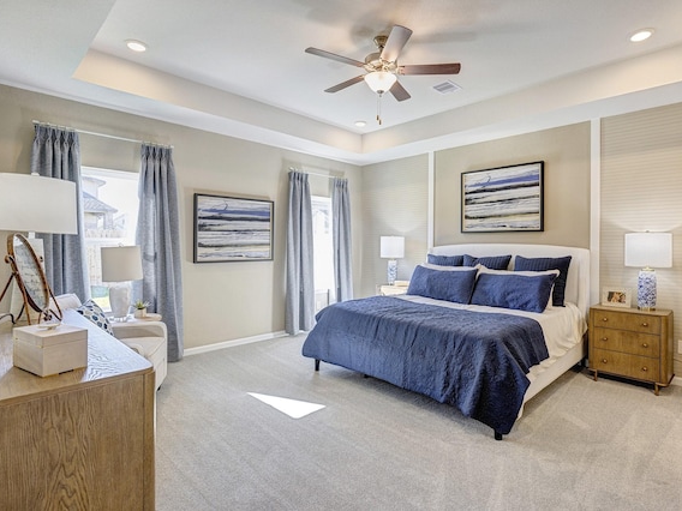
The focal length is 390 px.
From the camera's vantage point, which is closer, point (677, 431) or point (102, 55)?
point (677, 431)

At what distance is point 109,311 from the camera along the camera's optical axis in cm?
399

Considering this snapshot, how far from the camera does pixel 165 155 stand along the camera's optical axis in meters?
4.16

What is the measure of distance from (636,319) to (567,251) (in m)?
0.93

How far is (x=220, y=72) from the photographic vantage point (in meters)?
3.63

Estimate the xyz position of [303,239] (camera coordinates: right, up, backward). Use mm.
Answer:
(-508, 220, -5341)

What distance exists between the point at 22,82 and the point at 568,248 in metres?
5.21

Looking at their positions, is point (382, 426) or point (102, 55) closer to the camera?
point (382, 426)

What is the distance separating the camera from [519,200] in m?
4.44

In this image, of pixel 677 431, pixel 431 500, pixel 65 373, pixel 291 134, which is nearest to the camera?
pixel 65 373

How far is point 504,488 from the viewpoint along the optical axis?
2.03m

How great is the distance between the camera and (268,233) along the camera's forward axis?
16.7 feet

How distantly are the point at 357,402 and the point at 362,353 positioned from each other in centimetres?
42

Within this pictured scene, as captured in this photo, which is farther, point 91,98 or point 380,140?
point 380,140

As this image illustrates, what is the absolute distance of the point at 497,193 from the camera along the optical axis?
4.62 meters

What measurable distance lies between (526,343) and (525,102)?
8.07 ft

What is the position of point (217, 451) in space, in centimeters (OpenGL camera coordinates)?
(-75, -121, -244)

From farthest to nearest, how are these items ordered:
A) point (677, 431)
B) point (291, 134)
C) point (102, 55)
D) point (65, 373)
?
point (291, 134) → point (102, 55) → point (677, 431) → point (65, 373)

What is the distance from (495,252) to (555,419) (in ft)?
7.00

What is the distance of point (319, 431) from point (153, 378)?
5.55 ft

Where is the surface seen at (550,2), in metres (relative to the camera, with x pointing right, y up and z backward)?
(1.35, 1.62, -2.47)

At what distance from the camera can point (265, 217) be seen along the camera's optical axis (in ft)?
16.5

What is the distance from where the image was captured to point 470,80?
3685 mm
